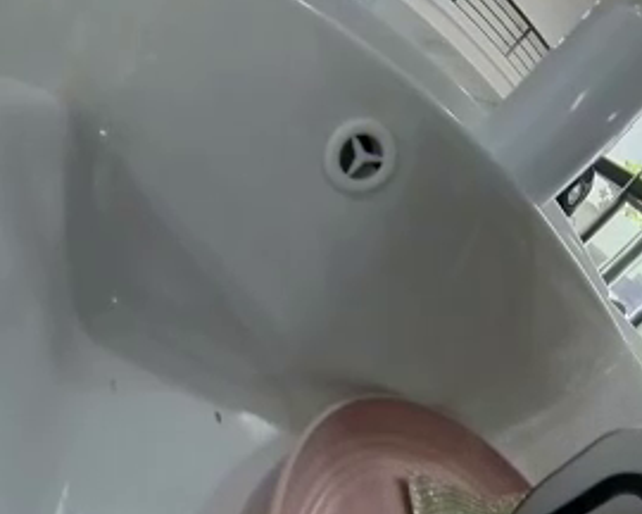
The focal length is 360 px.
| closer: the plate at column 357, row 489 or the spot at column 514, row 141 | plate at column 357, row 489 |
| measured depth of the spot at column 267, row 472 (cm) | 13.0 |
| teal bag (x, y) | Not in this picture |
